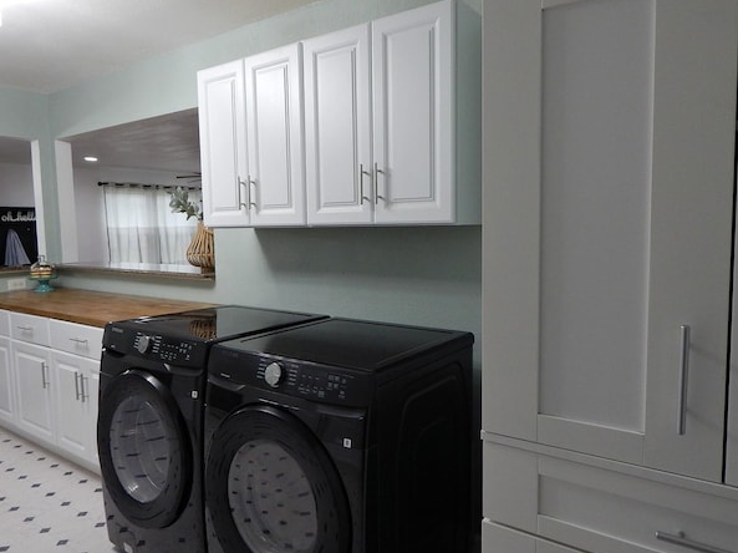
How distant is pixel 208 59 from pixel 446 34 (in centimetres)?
162

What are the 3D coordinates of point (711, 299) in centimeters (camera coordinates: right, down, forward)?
(64, 4, 101)

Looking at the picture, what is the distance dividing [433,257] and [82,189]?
6.69 m

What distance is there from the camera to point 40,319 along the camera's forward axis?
295cm

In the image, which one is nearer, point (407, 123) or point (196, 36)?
point (407, 123)

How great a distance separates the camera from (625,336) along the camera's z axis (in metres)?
1.10

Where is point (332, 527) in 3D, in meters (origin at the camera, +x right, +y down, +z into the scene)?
(-0.10, 0.68, 1.47)

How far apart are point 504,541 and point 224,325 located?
134 cm

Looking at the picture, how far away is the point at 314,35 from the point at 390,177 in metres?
0.98

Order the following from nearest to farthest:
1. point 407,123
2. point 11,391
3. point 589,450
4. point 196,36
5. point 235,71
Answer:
point 589,450 < point 407,123 < point 235,71 < point 196,36 < point 11,391

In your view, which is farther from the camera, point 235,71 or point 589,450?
point 235,71

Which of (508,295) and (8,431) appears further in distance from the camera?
(8,431)

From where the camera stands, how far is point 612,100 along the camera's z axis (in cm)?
108

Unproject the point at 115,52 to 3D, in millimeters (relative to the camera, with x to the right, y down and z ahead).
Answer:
(-1415, -1246, 2977)

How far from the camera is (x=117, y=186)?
757 centimetres

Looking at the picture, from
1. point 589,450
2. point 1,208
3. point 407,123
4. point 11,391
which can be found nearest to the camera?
point 589,450

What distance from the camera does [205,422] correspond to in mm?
1781

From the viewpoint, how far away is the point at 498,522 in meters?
1.31

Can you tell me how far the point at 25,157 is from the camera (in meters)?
6.67

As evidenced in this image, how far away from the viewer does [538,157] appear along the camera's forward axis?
1.17m

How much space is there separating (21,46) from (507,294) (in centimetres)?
300

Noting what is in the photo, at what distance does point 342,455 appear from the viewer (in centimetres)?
143

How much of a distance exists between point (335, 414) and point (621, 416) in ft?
2.32
